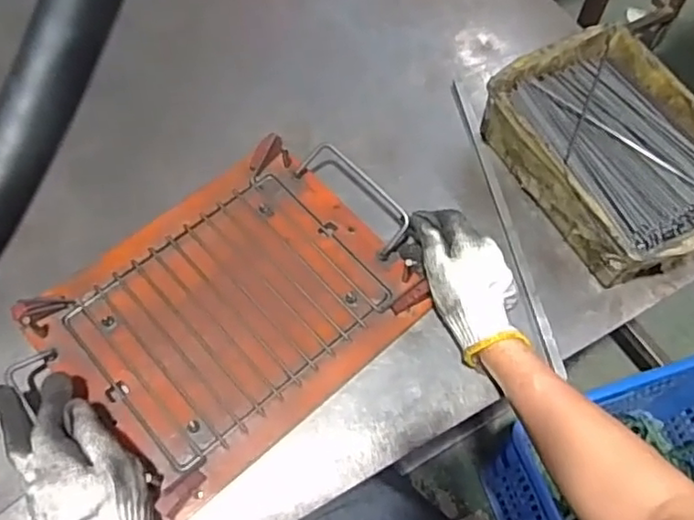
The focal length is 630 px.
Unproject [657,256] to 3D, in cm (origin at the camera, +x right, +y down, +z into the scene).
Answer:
(27.3, -0.3, 54.3)

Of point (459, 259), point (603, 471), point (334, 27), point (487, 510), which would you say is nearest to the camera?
point (603, 471)

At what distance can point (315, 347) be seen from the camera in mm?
564

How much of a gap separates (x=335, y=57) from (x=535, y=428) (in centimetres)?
48.3

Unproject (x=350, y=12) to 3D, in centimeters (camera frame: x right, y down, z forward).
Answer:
(0.5, -30.3, 78.2)

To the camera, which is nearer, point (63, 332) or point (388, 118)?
point (63, 332)

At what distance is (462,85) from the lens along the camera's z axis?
2.391ft

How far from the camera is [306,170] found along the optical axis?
2.132 feet

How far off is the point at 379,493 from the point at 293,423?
21.1 cm

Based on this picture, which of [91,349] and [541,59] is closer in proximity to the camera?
[91,349]

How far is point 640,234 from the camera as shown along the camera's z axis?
57.4 cm

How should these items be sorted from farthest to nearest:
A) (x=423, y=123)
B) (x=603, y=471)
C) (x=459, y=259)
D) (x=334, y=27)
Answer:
(x=334, y=27), (x=423, y=123), (x=459, y=259), (x=603, y=471)

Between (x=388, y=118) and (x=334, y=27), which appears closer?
(x=388, y=118)

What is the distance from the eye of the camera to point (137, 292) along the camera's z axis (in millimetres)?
587

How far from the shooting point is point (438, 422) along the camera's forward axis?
55.0cm

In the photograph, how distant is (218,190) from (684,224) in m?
0.458

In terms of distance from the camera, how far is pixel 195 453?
1.710ft

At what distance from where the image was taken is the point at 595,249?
59.3cm

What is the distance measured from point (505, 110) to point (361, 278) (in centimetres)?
22.0

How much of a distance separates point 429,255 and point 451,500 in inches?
30.47

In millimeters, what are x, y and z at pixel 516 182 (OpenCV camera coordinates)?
(179, -81, 658)

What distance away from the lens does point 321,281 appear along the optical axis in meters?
0.593

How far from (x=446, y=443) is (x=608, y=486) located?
0.794m
